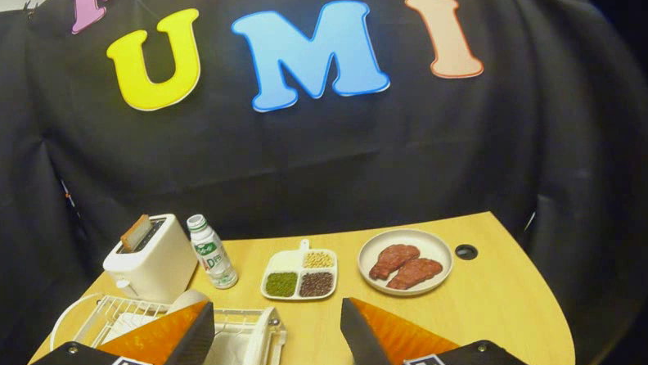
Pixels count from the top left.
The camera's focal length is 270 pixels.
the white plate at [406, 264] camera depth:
512 mm
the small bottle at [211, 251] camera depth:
472 mm
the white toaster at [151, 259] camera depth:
412 mm
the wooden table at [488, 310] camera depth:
362 mm
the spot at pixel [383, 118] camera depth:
657 mm
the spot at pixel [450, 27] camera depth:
546 mm
